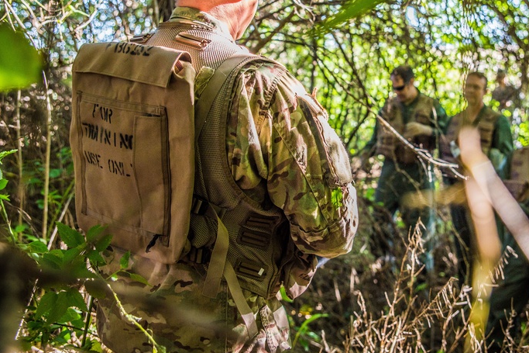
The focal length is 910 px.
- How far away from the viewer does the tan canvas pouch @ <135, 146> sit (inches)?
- ~65.3in
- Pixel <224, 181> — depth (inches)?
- ~65.4in
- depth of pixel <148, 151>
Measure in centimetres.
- ~164.9cm
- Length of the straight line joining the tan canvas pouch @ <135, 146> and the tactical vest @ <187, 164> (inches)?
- ~4.3in
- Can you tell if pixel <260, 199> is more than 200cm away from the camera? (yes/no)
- No
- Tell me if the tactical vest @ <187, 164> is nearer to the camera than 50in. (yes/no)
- No
